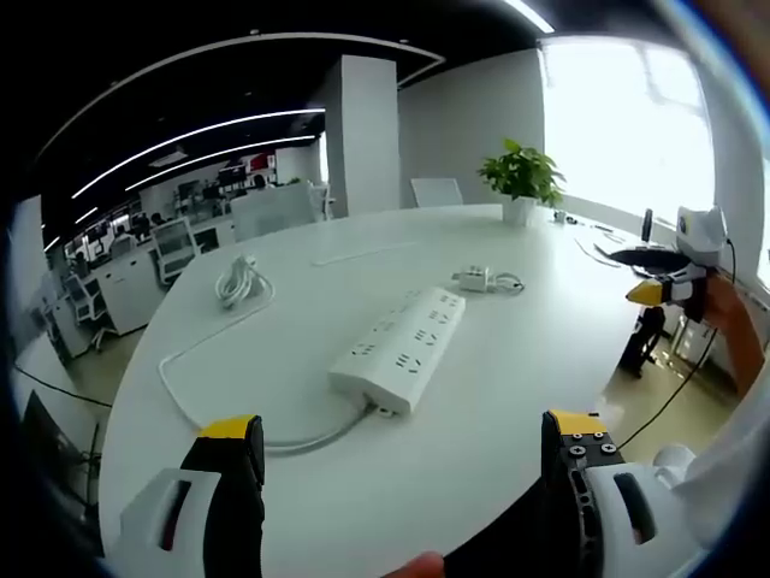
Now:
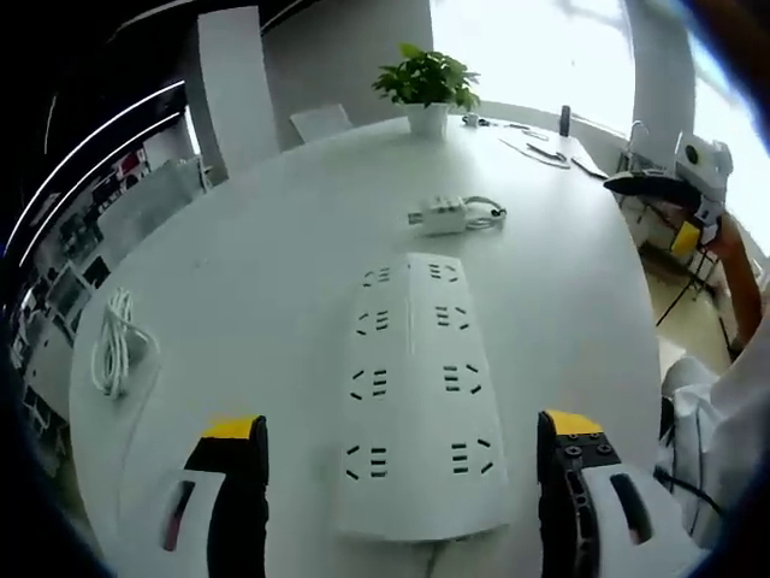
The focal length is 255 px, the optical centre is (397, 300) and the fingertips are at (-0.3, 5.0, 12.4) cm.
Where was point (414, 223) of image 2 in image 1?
[454, 279]
